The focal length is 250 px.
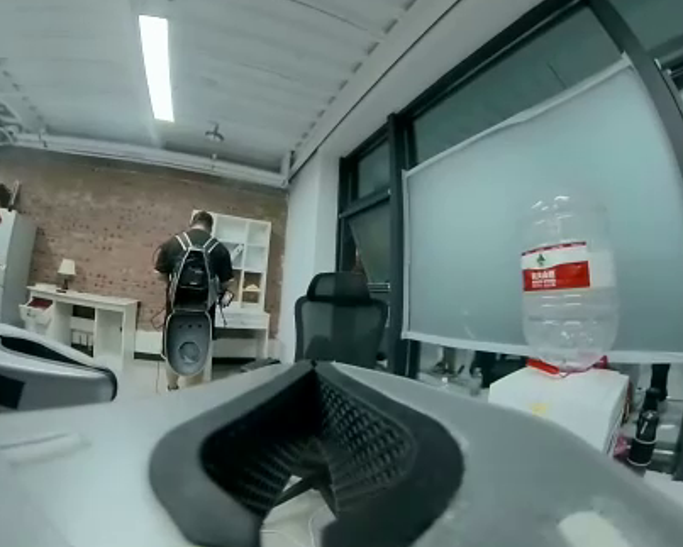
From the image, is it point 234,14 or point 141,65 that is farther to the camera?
point 141,65

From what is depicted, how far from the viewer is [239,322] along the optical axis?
8.708 ft

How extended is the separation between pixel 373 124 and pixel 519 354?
2.085 metres

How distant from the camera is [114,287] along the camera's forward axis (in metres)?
2.372

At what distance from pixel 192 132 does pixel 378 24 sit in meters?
2.360

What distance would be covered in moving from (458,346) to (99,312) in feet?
10.427

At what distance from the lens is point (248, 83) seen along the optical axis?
180.2 cm

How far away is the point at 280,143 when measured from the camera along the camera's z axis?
2.786m

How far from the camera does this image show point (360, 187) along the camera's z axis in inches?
102.49

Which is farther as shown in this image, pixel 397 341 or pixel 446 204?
pixel 397 341

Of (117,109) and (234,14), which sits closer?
(234,14)

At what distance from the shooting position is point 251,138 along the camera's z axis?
2.653 meters

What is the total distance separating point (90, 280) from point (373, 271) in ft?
10.517

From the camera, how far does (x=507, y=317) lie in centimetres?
120.0

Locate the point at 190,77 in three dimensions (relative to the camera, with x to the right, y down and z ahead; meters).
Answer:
(-1.300, -1.701, 1.613)

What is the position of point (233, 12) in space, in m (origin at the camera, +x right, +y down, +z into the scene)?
(-0.690, -1.726, 1.093)

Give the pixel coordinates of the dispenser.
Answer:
[570,405]

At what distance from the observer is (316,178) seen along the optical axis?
103.13 inches
